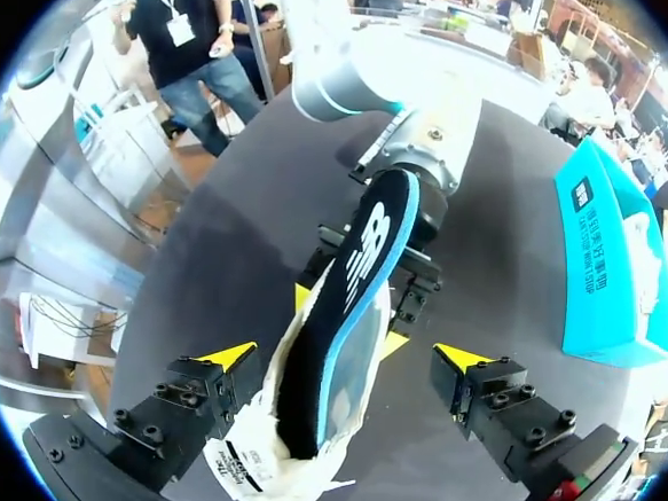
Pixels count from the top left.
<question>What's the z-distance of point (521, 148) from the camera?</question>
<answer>About 0.374 m</answer>
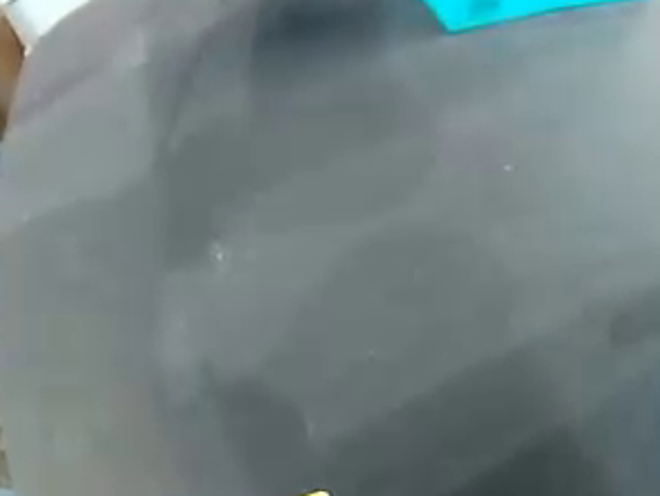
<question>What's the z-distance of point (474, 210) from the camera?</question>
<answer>About 0.385 m</answer>
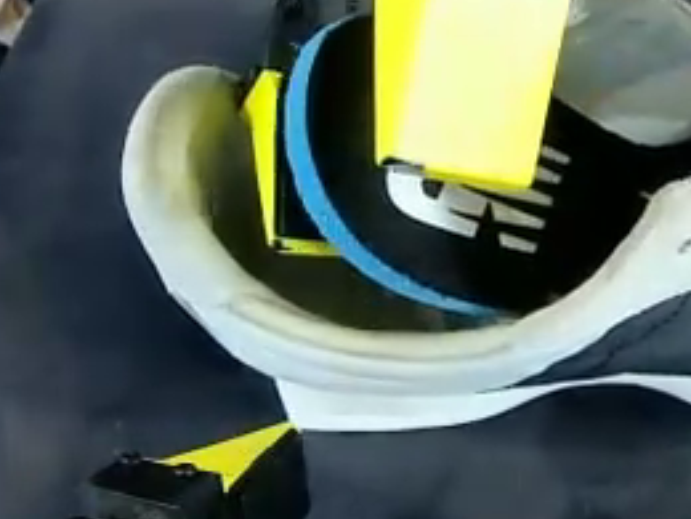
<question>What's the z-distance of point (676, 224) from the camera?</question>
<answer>About 0.088 m</answer>
